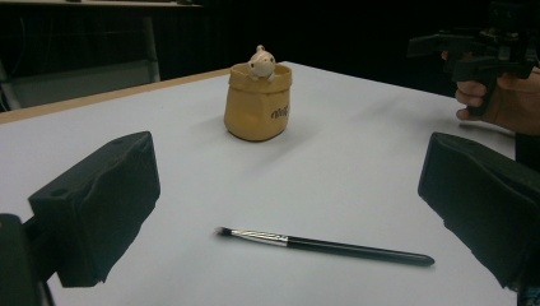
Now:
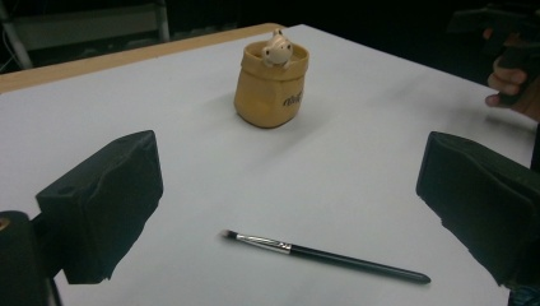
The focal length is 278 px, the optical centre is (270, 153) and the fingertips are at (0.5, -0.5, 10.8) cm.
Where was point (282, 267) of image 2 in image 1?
[280, 259]
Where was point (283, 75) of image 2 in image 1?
[269, 88]
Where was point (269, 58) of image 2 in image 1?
[254, 70]
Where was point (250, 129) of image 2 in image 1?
[241, 143]
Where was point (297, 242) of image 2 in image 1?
[293, 234]
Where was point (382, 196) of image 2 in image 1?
[375, 194]
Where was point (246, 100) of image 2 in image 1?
[235, 115]
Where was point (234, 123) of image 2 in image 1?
[226, 138]
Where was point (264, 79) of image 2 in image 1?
[251, 93]
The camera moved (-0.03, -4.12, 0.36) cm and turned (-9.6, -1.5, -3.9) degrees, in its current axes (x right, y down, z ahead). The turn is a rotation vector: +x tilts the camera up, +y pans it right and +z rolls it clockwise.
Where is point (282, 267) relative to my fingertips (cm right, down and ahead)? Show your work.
Match in image 1: (280, 259)
Lens distortion: small
Corrected for the turn = (280, 259) rotated by (9.6, 1.5, 3.9) degrees = (281, 209)
Shift in y = 209 - 267 = -58 px
Pixels from centre = 209 - 153 = 56 px
Depth = (focal length × move down - pixels from centre × move ahead) / shift = (278 × (-4.12) - 56 × 0.36) / (-58) = (-1145.36 - 20.16) / (-58) = -1165.52 / (-58) = 20.1 cm
Right of the camera = (x - centre x) × depth / focal length = (282 - 270) × 20.1 / 278 = 0.9 cm
Down from the camera = (y - centre y) × depth / focal length = (267 - 153) × 20.1 / 278 = 8.2 cm
Offset = (right, down, depth) - fingertips = (0.9, 8.2, 20.1) - (0.5, -0.5, 10.8) = (0.4, 8.7, 9.3) cm
If I closed now, would that point be between the fingertips? no
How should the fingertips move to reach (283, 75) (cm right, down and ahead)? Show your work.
Match in image 1: (269, 88)
Lens distortion: small
Corrected for the turn = (269, 88) rotated by (9.6, 1.5, 3.9) degrees = (283, 37)
Shift in y = 37 - 75 = -38 px
Pixels from centre = 37 - 153 = -116 px
Depth = (focal length × move down - pixels from centre × move ahead) / shift = (278 × (-4.12) - (-116) × 0.36) / (-38) = (-1145.36 - (-41.76)) / (-38) = -1103.6 / (-38) = 29.0 cm
Right of the camera = (x - centre x) × depth / focal length = (283 - 270) × 29.0 / 278 = 1.4 cm
Down from the camera = (y - centre y) × depth / focal length = (75 - 153) × 29.0 / 278 = -8.1 cm
Offset = (right, down, depth) - fingertips = (1.4, -8.1, 29.0) - (0.5, -0.5, 10.8) = (0.9, -7.6, 18.2) cm
If I closed now, would that point be between the fingertips? no
